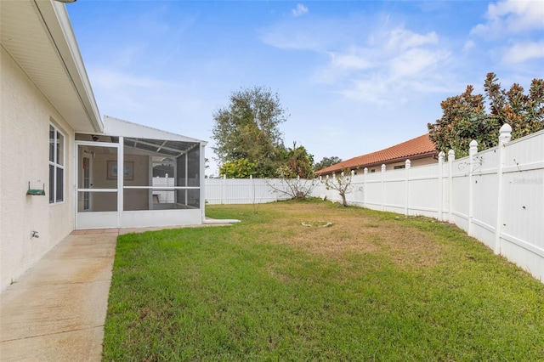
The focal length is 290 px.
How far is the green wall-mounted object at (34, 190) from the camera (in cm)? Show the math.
Edge pixels: (26, 192), (45, 192)
Actual size ≈ 28.8 cm
Size in pixels = 45 − 26 = 19 px
Distance = focal length × actual size / size in pixels = 290 × 28.8 / 19 = 439.6 cm
